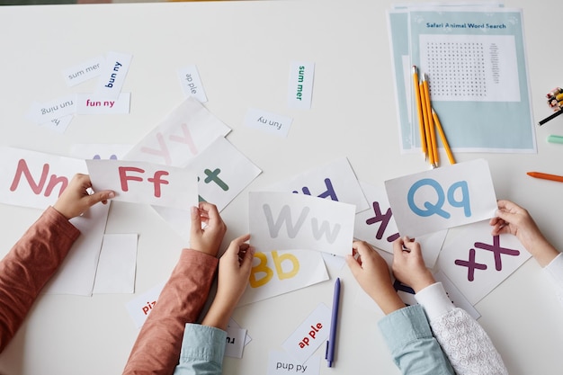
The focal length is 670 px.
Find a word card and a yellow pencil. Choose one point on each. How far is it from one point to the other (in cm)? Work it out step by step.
Word card: at (442, 198), depth ≈ 112.1 cm
Yellow pencil: at (430, 123), depth ≈ 116.6 cm
Offset across the image ≈ 12.9 cm
Depth offset = 116.6 − 112.1 = 4.5 cm
Straight-line distance = √(offset across the image² + depth offset²) = √(12.9² + 4.5²) = 13.7 cm
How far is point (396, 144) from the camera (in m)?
1.172
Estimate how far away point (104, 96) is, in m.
1.208
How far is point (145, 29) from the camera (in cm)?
124.1
